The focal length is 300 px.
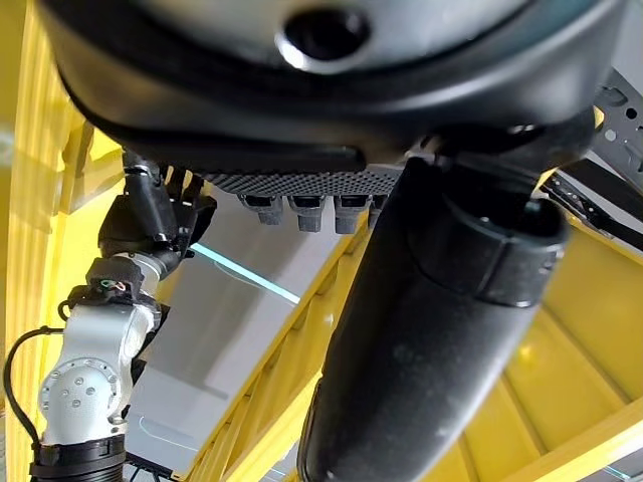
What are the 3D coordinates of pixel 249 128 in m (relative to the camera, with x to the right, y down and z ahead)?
(-0.016, -0.024, 0.057)

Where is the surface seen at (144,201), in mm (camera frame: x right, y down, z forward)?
(-198, -57, 314)

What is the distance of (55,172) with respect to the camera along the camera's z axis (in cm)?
29.2

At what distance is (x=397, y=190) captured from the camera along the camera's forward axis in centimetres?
6.6

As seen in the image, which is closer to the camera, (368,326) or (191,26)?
(191,26)

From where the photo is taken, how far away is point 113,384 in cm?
25.7

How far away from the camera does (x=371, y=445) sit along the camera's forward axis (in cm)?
7.8

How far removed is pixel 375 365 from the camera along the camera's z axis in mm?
70

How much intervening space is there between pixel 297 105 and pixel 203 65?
0.052 feet

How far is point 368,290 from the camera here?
0.07m

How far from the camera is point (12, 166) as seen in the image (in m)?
0.29

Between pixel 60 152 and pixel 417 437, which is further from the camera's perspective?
pixel 60 152

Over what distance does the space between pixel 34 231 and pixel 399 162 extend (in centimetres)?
41.2

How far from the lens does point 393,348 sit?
0.07 metres

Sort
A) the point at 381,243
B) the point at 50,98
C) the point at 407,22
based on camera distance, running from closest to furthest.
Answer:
the point at 407,22 → the point at 381,243 → the point at 50,98

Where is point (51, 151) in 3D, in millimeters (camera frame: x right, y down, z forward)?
(-267, -99, 283)

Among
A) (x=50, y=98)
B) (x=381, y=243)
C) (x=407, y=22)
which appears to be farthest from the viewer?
(x=50, y=98)

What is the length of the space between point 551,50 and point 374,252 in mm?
45

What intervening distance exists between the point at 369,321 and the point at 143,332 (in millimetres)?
294

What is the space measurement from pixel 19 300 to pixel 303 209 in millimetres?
438

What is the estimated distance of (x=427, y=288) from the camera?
0.199 feet

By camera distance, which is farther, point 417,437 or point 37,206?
point 37,206

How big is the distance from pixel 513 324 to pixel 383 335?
26 millimetres
